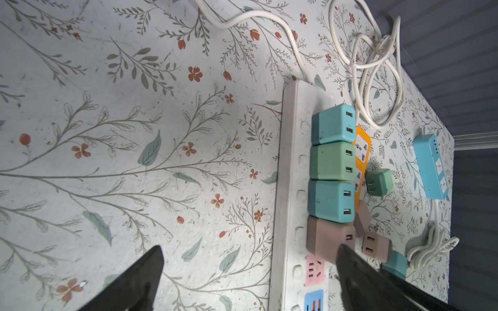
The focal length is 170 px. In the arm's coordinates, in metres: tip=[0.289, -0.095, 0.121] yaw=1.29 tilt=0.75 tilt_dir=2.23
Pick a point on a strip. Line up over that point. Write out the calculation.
Strip: pixel (293, 161)
Spot straight below the gripper: (200, 215)
Gap right in the image ≈ 0.105 m
Gap up in the image ≈ 0.056 m
Image right, in the arm's axes = (cos(yaw), sin(yaw)) = (cos(1.29), sin(1.29)) = (0.277, 0.961)
Image up, in the arm's axes = (-sin(yaw), cos(yaw)) = (-0.961, 0.277)
Move = gap right × image right + gap up × image up = 0.105 × (0.277, 0.961) + 0.056 × (-0.961, 0.277) = (-0.025, 0.116) m
Goal = tip + move = (0.289, -0.095) + (-0.025, 0.116) = (0.264, 0.021) m
Length of the move = √((-0.025)² + 0.116²) = 0.119 m
Lined up to begin with (within 0.02 m)? 0.119 ≥ 0.02, so no
